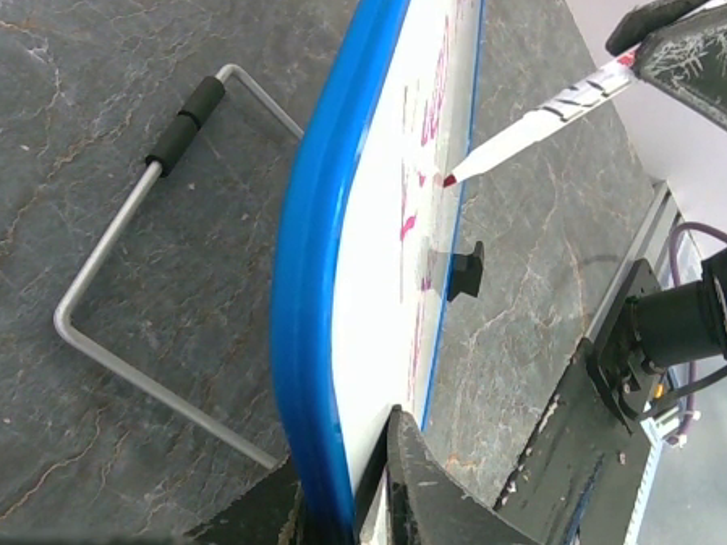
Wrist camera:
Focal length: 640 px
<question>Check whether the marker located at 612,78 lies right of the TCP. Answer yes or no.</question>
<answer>Yes</answer>
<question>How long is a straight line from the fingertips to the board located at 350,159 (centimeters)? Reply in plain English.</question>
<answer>The gap between the jaw tips and the board located at 350,159 is about 9.2 cm.</answer>
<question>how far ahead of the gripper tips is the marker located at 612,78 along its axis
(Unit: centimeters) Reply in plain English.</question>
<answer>The marker located at 612,78 lies ahead of the gripper tips, along the gripper axis, by 11.0 cm.</answer>
